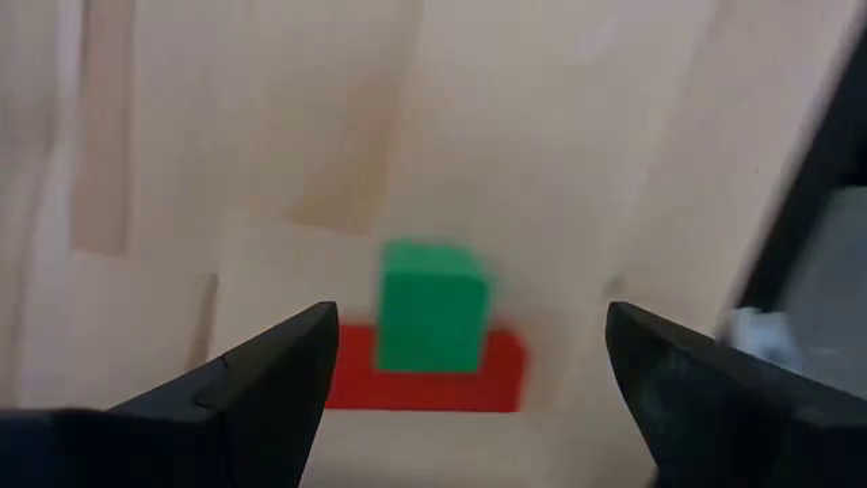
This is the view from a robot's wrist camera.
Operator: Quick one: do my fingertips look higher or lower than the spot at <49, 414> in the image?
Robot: Higher.
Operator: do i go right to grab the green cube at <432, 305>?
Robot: No.
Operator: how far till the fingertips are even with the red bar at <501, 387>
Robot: Approx. 4.9 cm.
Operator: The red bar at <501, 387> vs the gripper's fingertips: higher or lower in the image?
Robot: Lower.
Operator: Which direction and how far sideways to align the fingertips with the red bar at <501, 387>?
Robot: 1.6 cm right.
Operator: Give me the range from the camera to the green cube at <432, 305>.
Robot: Approx. 13.6 cm.
